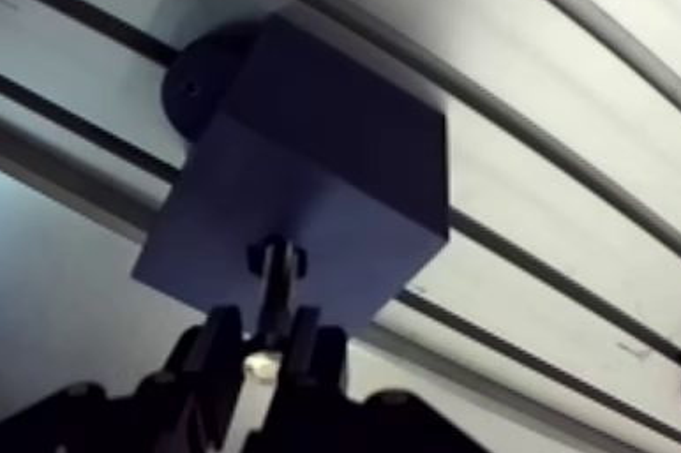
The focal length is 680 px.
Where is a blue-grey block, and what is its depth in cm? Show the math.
Location: (318, 152)
Edges: (193, 140), (422, 265)
Size in pixels = √((422 − 193)² + (265 − 140)²) = 261 px
True size ≈ 7.5 cm
Depth = focal length × true size ÷ size in pixels = 680 × 7.5 ÷ 261 = 19.5 cm
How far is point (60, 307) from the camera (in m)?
0.31
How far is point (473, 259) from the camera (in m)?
0.29
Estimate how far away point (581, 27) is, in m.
0.22
